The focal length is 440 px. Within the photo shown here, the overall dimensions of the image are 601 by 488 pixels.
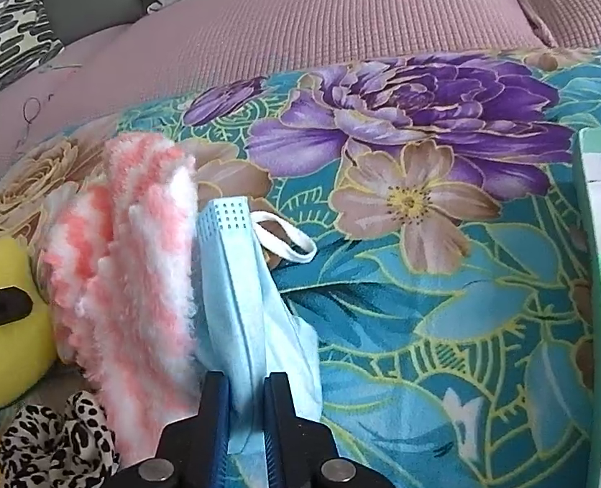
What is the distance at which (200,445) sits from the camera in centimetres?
8.3

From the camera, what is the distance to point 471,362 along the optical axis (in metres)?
0.15

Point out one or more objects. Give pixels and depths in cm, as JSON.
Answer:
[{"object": "towel", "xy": [125, 293], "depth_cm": 13.3}, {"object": "mask", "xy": [244, 307], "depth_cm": 12.1}]

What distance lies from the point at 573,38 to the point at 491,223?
27.6cm

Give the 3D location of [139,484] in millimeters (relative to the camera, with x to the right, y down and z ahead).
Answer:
(-28, 43, 67)

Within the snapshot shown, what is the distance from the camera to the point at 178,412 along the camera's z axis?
0.407 ft

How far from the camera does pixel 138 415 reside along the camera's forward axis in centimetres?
12.5

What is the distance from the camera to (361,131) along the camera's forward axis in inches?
10.34

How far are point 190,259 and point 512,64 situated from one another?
0.851 feet

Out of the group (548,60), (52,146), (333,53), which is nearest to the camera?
(548,60)

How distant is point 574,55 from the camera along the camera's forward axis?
252 millimetres

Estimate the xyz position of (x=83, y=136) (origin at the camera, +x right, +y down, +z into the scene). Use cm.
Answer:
(-22.8, -11.9, 42.2)

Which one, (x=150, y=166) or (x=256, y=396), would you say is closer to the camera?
(x=256, y=396)

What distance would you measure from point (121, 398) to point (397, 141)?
196 mm

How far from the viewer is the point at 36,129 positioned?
1.913 feet

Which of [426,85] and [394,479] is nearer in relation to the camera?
[394,479]

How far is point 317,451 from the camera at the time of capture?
8.4 centimetres

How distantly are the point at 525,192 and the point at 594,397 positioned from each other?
0.343 feet
